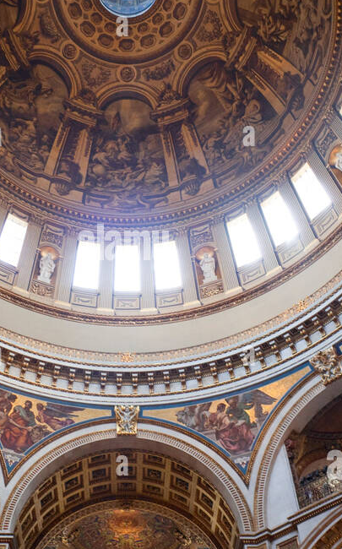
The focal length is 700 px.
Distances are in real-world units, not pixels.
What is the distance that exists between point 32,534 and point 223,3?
68.7 feet

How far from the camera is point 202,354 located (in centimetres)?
2234

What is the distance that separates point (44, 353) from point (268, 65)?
14.0 metres

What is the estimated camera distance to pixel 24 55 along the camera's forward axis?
91.8ft

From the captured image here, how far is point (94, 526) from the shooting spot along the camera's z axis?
83.0 feet

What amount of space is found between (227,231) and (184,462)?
9.36 m

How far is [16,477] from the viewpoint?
18.8 m

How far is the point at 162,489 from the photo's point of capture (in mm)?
22232

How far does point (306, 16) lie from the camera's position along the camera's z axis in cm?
2517

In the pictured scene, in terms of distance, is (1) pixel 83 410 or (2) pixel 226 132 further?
(2) pixel 226 132

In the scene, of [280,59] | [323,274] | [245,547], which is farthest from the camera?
[280,59]

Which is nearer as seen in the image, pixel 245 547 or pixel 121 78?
pixel 245 547

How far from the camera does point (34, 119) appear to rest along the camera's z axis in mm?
28095

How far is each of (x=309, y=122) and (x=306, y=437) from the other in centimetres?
1107

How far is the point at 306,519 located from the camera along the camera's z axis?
56.3 feet

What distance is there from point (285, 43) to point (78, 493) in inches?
694

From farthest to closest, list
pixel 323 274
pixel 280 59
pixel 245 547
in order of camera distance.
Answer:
pixel 280 59 > pixel 323 274 > pixel 245 547

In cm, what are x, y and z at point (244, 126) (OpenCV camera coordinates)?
(283, -577, 2777)

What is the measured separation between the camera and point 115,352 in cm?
2318

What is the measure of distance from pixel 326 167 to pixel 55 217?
1015cm

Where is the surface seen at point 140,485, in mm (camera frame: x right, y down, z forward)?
(-990, 6773, 22435)

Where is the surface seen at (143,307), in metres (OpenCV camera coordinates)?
(-1.01, 1.19, 24.93)

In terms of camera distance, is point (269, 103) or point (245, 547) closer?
point (245, 547)
